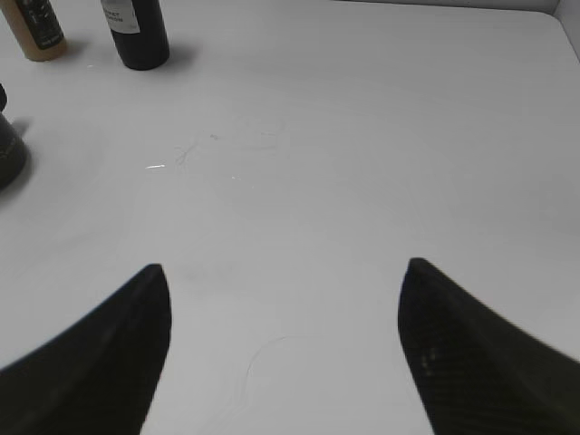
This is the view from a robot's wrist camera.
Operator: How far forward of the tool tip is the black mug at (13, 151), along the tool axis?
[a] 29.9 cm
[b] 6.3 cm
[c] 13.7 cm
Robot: [a]
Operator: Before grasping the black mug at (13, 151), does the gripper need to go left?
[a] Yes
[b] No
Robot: [a]
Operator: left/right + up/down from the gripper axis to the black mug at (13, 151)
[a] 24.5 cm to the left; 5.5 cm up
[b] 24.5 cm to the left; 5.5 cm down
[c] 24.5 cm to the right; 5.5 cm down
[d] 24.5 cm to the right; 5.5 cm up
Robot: [b]
